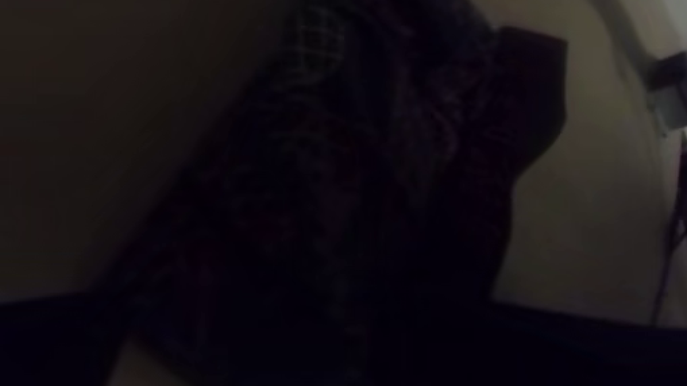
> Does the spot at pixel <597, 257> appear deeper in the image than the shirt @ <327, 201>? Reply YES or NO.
YES
